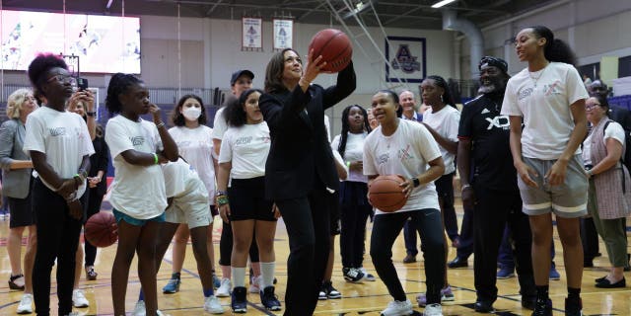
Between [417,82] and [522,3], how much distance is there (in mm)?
5641

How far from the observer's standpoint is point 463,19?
2811 centimetres

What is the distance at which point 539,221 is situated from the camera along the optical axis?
4.31 meters

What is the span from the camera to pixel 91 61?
23328mm

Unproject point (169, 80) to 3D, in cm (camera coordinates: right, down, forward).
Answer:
(-606, -321, 2616)

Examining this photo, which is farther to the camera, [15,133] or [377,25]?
[377,25]

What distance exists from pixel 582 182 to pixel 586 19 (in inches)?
899

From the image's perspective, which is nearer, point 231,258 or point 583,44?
point 231,258

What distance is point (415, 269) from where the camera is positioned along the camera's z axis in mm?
7312

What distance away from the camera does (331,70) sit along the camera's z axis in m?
3.61

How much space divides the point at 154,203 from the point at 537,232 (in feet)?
8.60

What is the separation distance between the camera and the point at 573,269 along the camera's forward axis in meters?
4.27

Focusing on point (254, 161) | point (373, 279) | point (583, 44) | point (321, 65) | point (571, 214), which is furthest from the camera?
point (583, 44)

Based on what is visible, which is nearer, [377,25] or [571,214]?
[571,214]

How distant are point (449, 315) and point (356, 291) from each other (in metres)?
1.32

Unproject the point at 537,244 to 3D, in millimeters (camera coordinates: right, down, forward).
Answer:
(1536, 596, 4363)

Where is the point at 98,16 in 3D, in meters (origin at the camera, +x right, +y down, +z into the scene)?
(-7.92, -5.16, 23.02)

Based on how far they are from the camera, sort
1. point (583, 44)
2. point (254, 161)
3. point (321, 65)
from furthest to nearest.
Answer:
point (583, 44) → point (254, 161) → point (321, 65)

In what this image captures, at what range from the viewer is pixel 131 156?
420cm

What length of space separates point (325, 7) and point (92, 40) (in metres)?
9.60

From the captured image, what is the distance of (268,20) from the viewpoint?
26.2 m

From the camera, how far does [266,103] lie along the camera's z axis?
12.5 feet

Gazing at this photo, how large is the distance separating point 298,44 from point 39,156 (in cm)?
2373
